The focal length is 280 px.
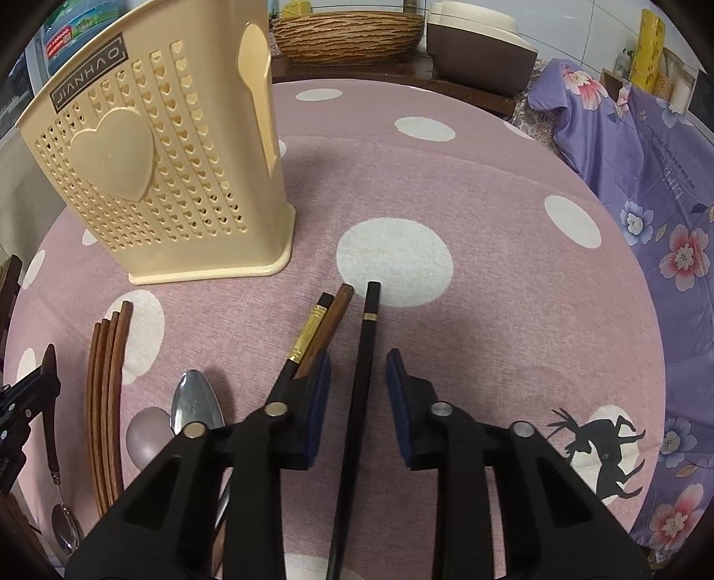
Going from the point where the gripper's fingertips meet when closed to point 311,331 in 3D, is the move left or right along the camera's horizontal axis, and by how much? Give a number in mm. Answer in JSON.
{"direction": "left", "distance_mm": 24}

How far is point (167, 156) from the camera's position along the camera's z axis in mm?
83

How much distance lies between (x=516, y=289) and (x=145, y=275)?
0.252 meters

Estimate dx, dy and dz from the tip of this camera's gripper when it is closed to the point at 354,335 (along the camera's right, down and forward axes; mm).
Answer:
(-3, -13, 9)

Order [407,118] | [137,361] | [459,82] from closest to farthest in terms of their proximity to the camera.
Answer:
[137,361], [407,118], [459,82]

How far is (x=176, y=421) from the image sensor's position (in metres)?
0.097

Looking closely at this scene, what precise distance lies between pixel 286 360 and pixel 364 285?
2.34 inches

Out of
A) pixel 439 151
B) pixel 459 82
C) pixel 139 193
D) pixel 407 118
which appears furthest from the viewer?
pixel 459 82

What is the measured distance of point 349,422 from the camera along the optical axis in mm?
114

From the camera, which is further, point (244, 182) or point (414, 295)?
point (414, 295)

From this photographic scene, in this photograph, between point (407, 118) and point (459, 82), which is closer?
point (407, 118)

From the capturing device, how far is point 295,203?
0.634ft

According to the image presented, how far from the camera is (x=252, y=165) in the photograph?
0.103 metres

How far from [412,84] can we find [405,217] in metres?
0.434

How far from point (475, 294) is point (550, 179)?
203 mm

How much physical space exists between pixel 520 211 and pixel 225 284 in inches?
9.03

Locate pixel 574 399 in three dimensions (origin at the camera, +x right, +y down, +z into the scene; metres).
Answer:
(0.125, 0.064, 0.112)

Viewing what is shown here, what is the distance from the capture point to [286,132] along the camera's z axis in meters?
0.263

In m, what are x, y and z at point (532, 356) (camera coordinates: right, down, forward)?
(0.098, 0.038, 0.129)

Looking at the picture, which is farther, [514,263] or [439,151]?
[439,151]

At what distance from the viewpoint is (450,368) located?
0.128 meters

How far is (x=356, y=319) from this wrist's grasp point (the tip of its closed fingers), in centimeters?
2.5

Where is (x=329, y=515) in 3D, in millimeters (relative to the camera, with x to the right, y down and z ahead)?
(-13, 100, 90)

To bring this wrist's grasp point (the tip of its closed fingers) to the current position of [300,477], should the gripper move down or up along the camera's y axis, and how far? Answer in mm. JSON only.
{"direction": "down", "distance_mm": 48}

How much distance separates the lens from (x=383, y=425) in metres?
0.114

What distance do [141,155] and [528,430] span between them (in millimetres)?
172

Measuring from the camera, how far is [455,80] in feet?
1.336
